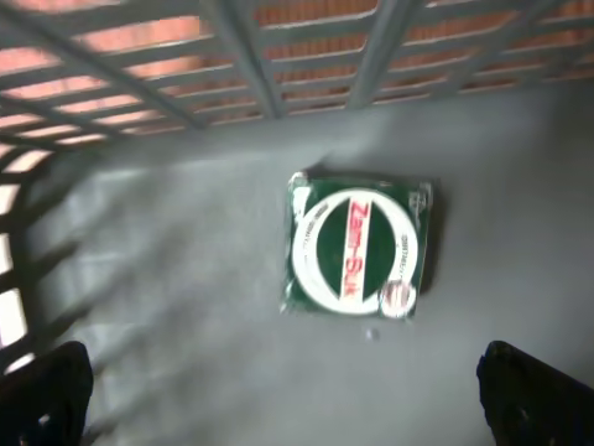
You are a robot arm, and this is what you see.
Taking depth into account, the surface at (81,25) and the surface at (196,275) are 14.8cm apart.
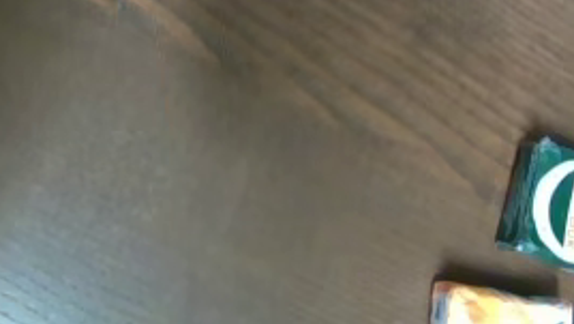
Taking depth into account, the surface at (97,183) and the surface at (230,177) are 6.7cm apart.
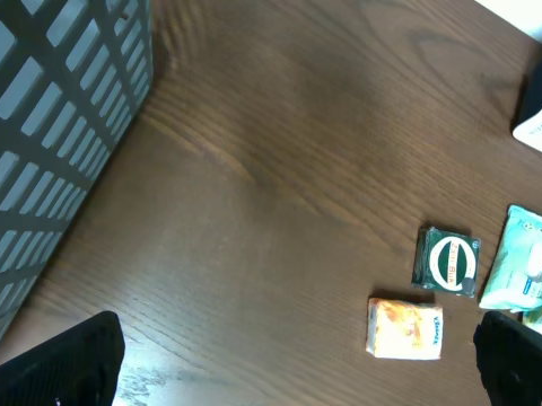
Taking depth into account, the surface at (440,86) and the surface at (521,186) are 15.7cm apart.
